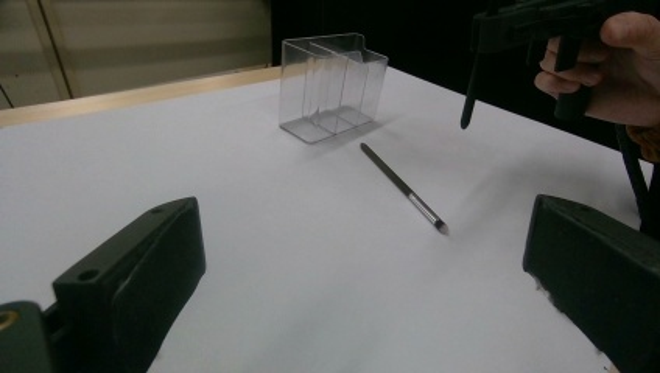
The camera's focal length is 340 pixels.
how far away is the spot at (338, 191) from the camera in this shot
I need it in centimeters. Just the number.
32.4

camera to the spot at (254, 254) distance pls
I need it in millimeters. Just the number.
248

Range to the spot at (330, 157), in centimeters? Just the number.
37.1

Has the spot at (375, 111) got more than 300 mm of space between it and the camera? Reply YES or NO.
YES

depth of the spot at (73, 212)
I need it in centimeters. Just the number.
25.5

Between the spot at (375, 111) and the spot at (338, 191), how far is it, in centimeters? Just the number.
17.8

